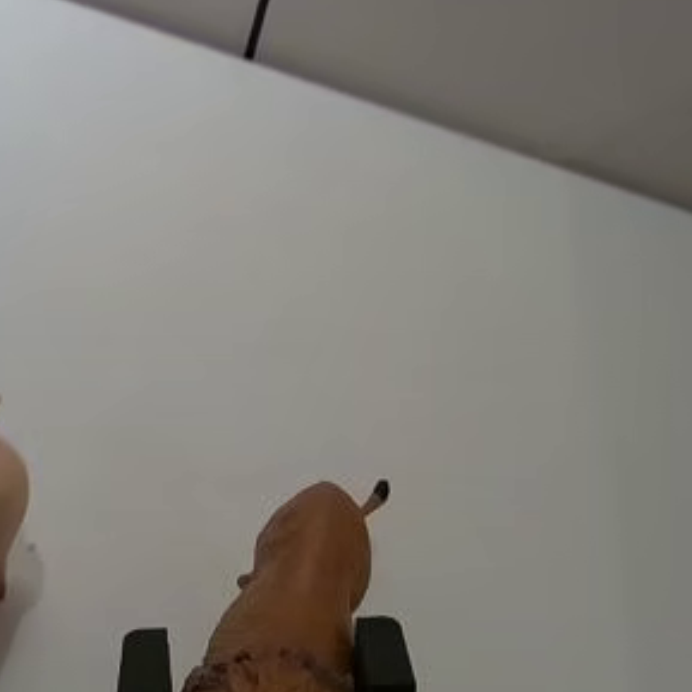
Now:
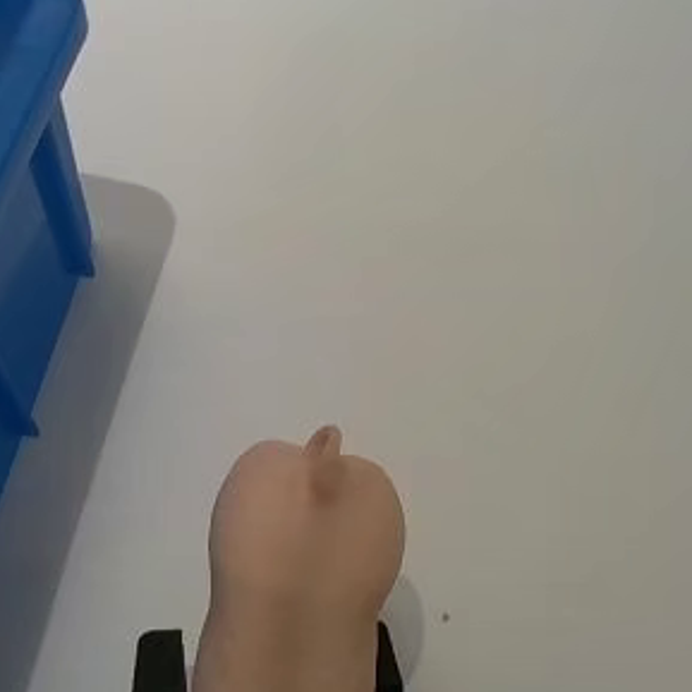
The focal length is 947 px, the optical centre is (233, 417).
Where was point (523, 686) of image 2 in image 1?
[86, 596]
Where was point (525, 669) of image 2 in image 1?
[91, 585]
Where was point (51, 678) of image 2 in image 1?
out of view
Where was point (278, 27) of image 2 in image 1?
out of view
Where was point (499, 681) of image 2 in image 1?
[67, 591]
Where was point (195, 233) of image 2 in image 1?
out of view
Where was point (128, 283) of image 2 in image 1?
out of view
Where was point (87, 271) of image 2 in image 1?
out of view
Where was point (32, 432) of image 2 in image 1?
out of view
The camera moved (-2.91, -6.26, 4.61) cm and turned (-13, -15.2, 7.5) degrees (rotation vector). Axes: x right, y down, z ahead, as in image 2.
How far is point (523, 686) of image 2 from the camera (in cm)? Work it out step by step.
In image 1: (86, 596)
Lens distortion: small
Corrected for the turn = (86, 596) rotated by (13, 15.2, -7.5) degrees = (350, 379)
Parallax in y = 379 - 686 = -307 px
Pixels from centre = 379 - 417 = -38 px
Depth = (focal length × move down - pixels from centre × move ahead) / parallax = (947 × (-6.26) - (-38) × 4.61) / (-307) = (-5928.22 - (-175.18)) / (-307) = -5753.04 / (-307) = 18.7 cm
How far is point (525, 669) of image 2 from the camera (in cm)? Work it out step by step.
In image 1: (91, 585)
Lens distortion: small
Corrected for the turn = (91, 585) rotated by (13, 15.2, -7.5) degrees = (353, 368)
Parallax in y = 368 - 669 = -301 px
Pixels from centre = 368 - 417 = -49 px
Depth = (focal length × move down - pixels from centre × move ahead) / parallax = (947 × (-6.26) - (-49) × 4.61) / (-301) = (-5928.22 - (-225.89)) / (-301) = -5702.33 / (-301) = 18.9 cm
